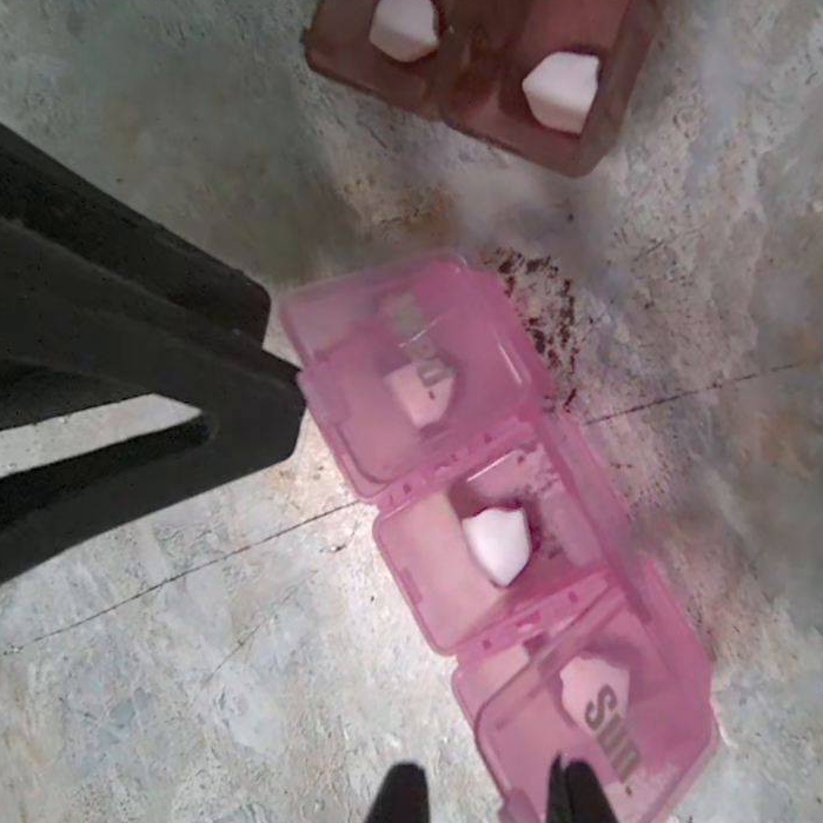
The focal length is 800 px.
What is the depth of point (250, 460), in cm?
12.6
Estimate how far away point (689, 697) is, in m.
0.148
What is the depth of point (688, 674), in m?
0.147
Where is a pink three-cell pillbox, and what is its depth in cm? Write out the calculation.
Position in the image: (578, 652)
Endpoints: (408, 599), (621, 500)
Size in the image = √((621 - 408)² + (599 - 500)²) = 235 px
True size ≈ 4.5 cm
Distance = focal length × true size / size in the image = 800 × 4.5 / 235 = 15.3 cm
